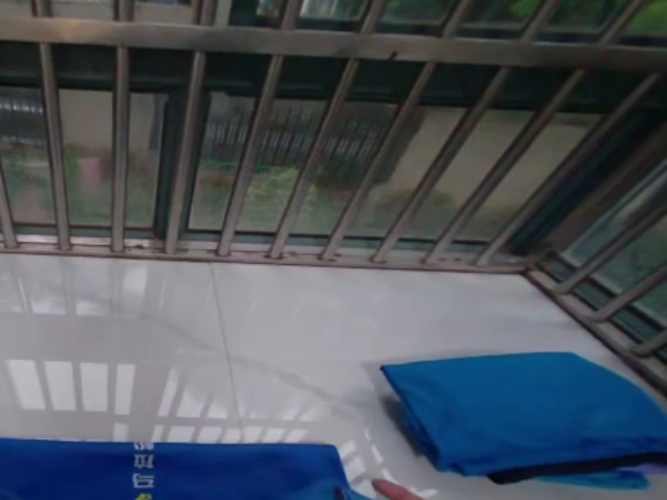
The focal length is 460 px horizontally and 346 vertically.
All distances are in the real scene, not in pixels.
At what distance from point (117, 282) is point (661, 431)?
82.0cm

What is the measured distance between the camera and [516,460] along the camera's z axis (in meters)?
0.55

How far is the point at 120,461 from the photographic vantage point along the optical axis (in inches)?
16.19

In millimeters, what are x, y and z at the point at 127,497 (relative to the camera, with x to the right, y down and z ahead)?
(-189, 330, 379)

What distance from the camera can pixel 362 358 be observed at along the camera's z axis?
1.12 metres

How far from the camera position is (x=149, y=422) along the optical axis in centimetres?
170.1

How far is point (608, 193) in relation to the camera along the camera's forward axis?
43.07 inches

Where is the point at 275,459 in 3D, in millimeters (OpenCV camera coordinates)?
(-47, 298, 471)

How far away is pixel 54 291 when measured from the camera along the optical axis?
844 mm

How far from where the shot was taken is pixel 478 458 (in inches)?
21.36

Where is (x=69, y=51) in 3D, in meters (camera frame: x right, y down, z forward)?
(-0.349, -0.360, 0.641)

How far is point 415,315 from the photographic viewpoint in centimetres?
110.0

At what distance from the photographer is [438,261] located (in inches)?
42.25
